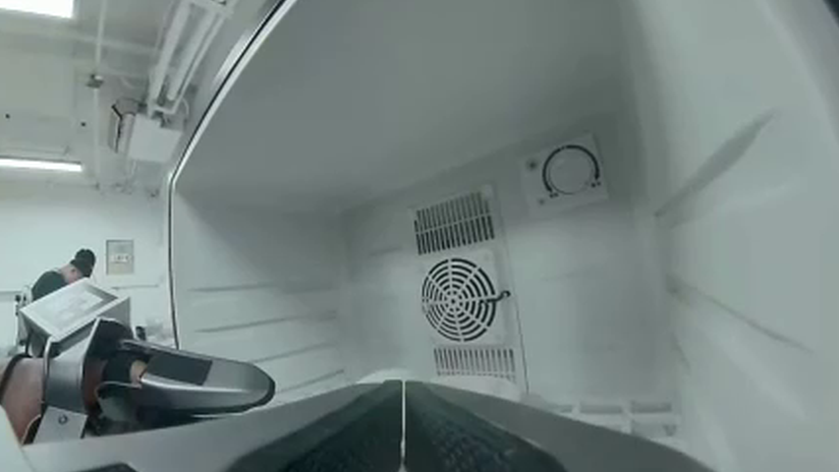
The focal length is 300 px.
how wide would u say the round fan grille at (466,301) is
Report lengths in mm. Roughly is fine. 82
